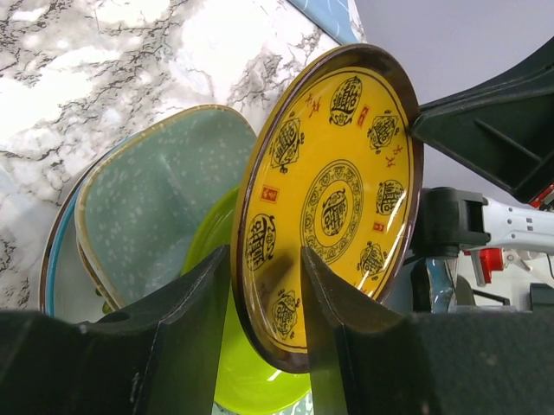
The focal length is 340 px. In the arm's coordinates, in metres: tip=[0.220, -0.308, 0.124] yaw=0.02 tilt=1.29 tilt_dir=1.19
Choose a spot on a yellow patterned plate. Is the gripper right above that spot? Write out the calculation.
Yellow patterned plate: pixel (331, 185)
Spot straight below the gripper: (264, 254)
Offset right in the image ≈ 0.033 m
Offset up in the image ≈ 0.036 m
Image right, in the arm's axes = (cos(yaw), sin(yaw)) = (cos(0.02), sin(0.02)) = (1.000, 0.020)
Image up, in the arm's axes = (-sin(yaw), cos(yaw)) = (-0.020, 1.000)
Move = offset right × image right + offset up × image up = 0.033 × (1.000, 0.020) + 0.036 × (-0.020, 1.000) = (0.032, 0.037) m
New position = tip + move = (0.220, -0.308) + (0.032, 0.037) = (0.252, -0.271) m
Length of the move = √(0.032² + 0.037²) = 0.049 m
Lined up (within 0.02 m)? 0.049 ≥ 0.02, so no
